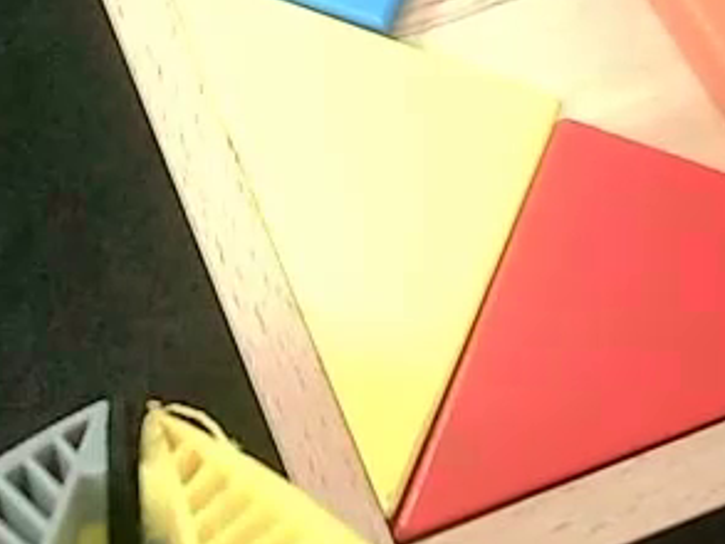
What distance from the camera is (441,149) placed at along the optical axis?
0.182 meters

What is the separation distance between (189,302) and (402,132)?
44 millimetres

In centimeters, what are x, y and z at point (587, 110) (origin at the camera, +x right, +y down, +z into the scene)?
(3.5, -2.6, 18.8)

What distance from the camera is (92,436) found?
5.06 inches

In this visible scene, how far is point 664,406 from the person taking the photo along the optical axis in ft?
0.559

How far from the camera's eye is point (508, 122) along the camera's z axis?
184 millimetres

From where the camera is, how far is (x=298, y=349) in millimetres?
169

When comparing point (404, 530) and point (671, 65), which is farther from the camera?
point (671, 65)

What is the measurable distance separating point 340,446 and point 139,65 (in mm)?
71

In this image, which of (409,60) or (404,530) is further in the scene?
(409,60)

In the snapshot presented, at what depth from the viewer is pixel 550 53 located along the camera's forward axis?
0.626ft

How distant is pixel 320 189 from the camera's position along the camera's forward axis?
0.178m

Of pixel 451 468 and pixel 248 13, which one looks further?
pixel 248 13

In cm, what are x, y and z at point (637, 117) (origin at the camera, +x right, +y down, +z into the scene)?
(4.3, -2.5, 18.8)

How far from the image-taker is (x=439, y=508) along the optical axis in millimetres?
163

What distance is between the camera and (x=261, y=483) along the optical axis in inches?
4.80

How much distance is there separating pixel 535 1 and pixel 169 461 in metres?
0.107

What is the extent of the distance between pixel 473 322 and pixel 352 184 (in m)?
0.028

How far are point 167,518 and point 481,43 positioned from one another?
10.4 centimetres

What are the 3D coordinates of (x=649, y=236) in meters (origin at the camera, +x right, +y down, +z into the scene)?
(0.042, -0.005, 0.179)

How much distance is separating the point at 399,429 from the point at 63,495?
6.3cm
